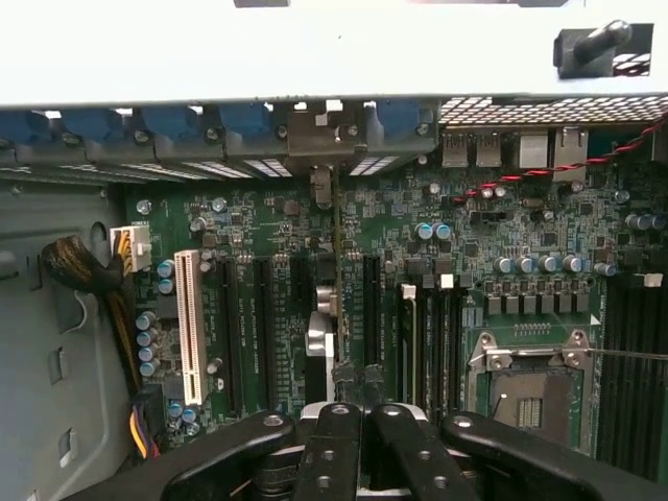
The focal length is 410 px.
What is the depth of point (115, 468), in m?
0.22
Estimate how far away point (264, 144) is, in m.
0.12
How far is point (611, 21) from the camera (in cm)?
8.0
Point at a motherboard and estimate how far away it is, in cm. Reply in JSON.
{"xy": [446, 286], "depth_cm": 21.8}
